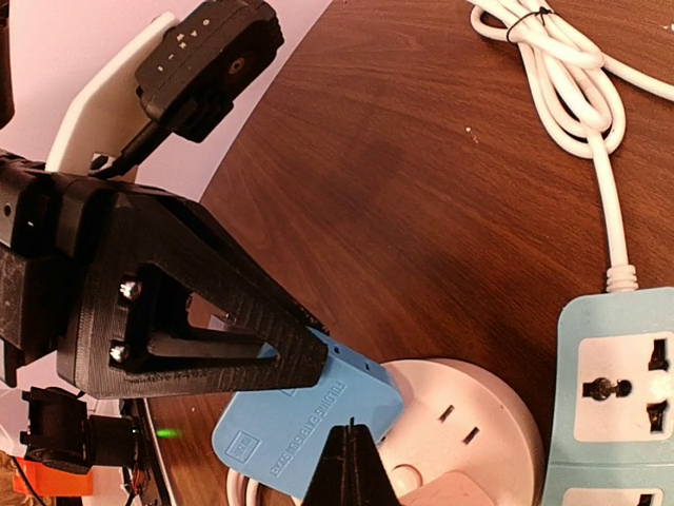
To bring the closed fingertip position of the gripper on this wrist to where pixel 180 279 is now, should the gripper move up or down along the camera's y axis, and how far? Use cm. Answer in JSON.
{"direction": "up", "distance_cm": 4.6}

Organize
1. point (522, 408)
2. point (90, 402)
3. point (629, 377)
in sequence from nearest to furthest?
point (629, 377)
point (522, 408)
point (90, 402)

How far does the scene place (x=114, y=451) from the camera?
0.302 metres

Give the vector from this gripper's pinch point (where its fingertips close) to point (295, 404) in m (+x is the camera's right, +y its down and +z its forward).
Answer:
(-0.018, -0.002, 0.022)

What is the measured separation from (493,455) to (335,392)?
6.2cm

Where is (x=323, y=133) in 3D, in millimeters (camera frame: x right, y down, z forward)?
(-15, -94, 275)

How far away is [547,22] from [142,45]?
0.188 m

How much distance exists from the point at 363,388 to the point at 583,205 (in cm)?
12.1

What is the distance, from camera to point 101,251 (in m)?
0.084

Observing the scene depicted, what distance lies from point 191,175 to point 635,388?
0.451 m

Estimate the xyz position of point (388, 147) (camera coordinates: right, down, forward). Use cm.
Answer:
(3.0, -6.7, 22.3)

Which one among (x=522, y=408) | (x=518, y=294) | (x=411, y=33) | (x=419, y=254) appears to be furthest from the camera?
(x=411, y=33)

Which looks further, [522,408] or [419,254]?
[419,254]

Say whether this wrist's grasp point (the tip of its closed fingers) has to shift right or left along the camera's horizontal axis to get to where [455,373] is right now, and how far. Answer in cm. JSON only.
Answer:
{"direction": "right", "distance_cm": 4.2}

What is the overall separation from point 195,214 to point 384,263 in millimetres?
109

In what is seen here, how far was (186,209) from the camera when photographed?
0.125m

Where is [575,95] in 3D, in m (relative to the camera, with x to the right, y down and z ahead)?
(0.094, -0.063, 0.113)

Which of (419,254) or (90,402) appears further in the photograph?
(90,402)

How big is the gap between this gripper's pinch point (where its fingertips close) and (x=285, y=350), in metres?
0.033

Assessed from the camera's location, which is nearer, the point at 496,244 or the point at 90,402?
the point at 496,244

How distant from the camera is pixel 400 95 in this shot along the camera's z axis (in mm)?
230

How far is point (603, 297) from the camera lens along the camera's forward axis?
9.4 cm

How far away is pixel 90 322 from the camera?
0.085 m

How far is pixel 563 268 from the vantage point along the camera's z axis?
0.132m

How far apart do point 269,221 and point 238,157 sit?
12.3cm

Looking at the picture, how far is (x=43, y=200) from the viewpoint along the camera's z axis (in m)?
0.071

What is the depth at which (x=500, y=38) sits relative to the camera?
0.169m
